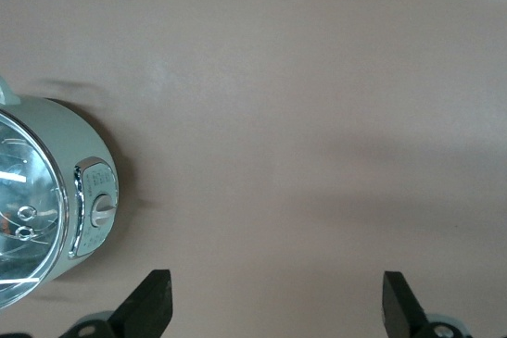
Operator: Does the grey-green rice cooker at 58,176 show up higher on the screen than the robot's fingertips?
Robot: yes
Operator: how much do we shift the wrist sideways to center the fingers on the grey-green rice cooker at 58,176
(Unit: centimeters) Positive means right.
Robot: -24.8
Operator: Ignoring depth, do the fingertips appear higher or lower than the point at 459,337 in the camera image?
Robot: higher
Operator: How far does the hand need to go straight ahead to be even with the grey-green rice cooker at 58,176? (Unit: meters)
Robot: 0.220
